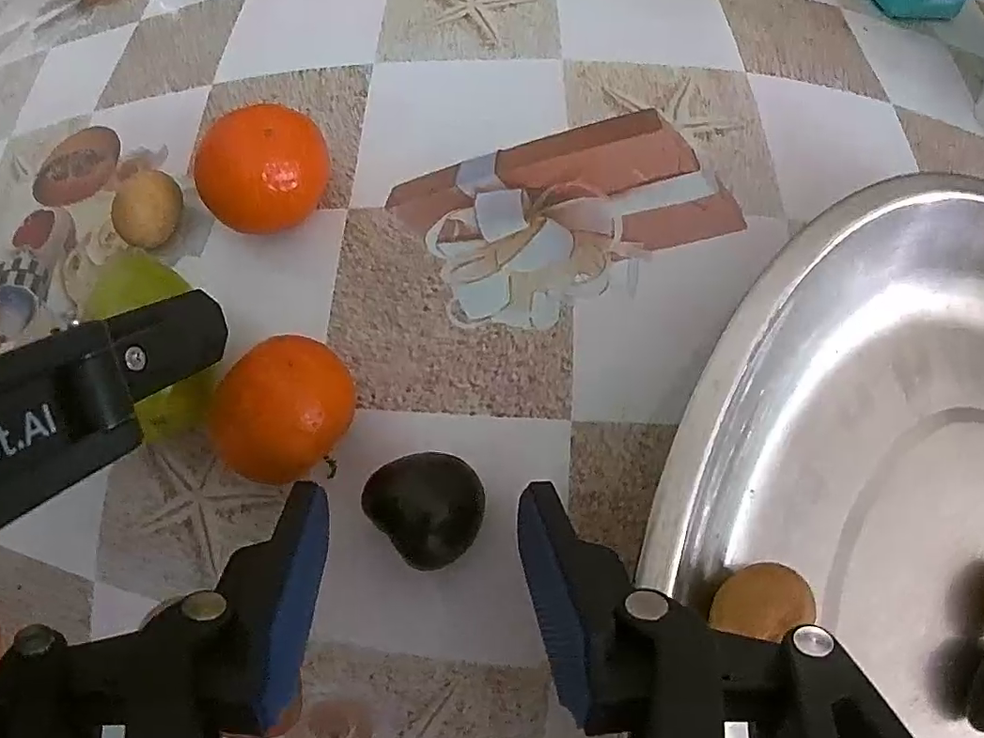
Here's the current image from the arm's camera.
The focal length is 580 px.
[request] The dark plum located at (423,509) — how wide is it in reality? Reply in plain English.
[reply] The estimated width of the dark plum located at (423,509) is 2.4 centimeters.
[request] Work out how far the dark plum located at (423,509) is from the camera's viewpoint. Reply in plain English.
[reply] Measured from the camera, the dark plum located at (423,509) is 11.9 centimeters away.
